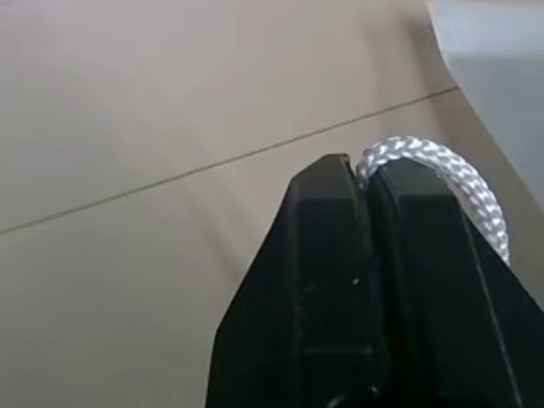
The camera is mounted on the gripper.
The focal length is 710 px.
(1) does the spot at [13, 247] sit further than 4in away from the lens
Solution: Yep.
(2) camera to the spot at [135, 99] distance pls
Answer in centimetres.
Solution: 23.4cm.
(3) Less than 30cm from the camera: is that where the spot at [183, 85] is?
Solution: Yep.
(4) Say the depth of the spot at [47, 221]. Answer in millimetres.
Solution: 201mm.
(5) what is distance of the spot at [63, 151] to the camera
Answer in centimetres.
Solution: 21.7cm.
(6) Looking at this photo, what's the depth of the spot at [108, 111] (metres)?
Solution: 0.229m.
